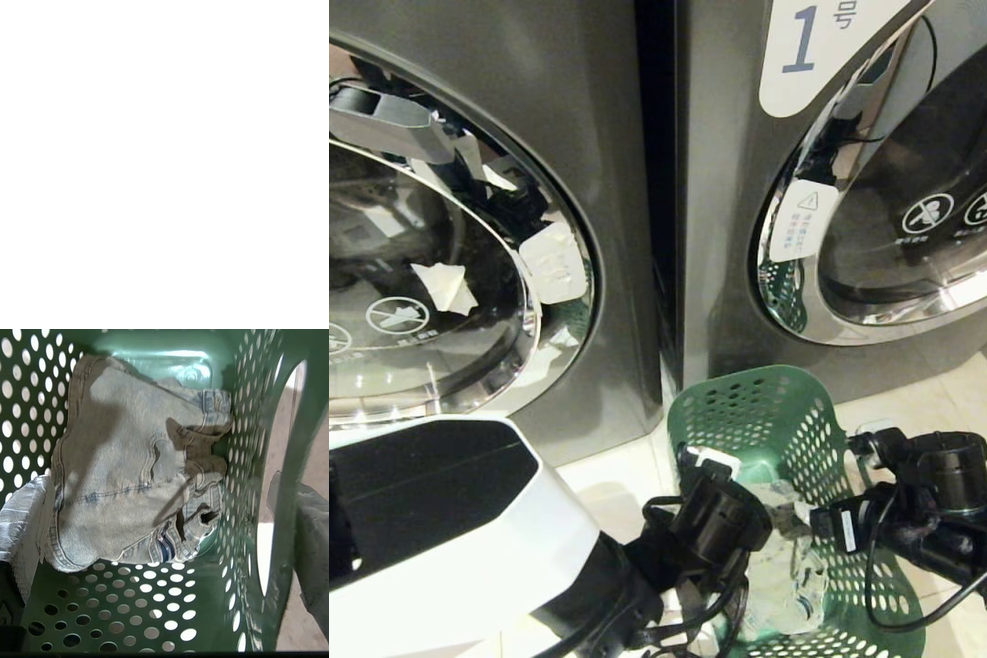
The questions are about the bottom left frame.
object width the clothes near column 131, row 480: 22.1 cm
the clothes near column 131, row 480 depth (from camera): 36.0 cm
